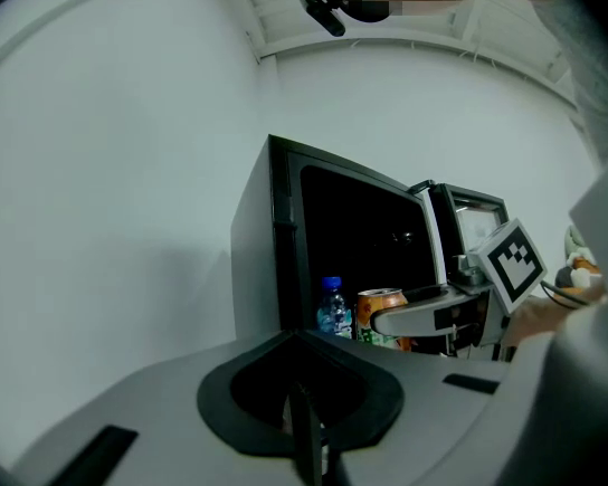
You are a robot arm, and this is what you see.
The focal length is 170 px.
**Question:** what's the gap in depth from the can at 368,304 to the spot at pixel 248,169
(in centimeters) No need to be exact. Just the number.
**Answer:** 51

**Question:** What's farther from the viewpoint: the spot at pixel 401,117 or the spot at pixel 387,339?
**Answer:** spot at pixel 401,117

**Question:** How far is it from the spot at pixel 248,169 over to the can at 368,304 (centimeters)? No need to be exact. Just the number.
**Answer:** 73

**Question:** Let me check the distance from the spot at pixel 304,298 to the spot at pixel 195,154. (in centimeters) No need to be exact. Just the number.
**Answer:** 48

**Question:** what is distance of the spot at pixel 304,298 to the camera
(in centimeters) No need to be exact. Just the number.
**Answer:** 14

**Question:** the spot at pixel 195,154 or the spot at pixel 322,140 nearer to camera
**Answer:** spot at pixel 195,154

